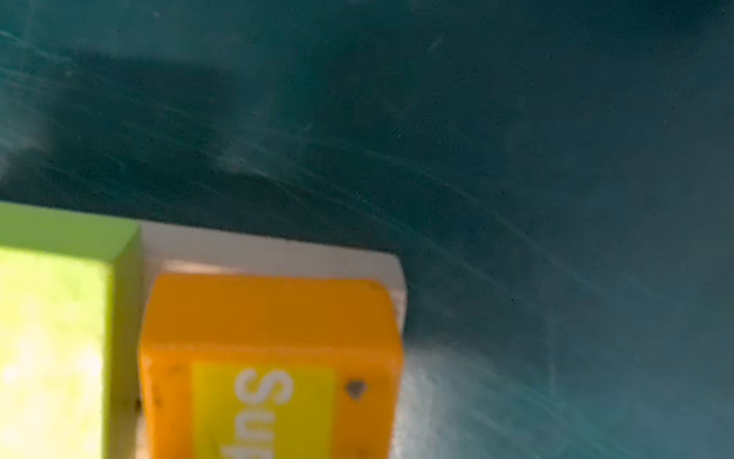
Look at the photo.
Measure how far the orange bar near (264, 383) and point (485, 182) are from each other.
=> ~5.4 centimeters
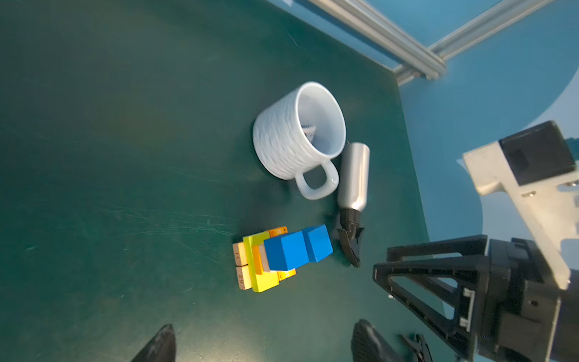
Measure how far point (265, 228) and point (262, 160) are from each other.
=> ~8.6 centimeters
